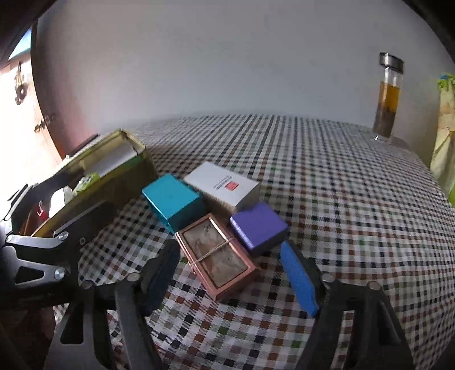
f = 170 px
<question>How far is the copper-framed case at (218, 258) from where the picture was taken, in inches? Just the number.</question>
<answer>4.9</answer>
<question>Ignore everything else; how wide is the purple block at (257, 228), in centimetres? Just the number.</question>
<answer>3.8</answer>
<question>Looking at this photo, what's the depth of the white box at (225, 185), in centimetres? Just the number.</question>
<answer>16.9</answer>
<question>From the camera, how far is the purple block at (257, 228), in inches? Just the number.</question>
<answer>5.4</answer>
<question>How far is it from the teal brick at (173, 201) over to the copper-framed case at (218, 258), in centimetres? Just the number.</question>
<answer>6.7</answer>
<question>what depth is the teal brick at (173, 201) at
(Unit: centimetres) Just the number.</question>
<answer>15.3</answer>
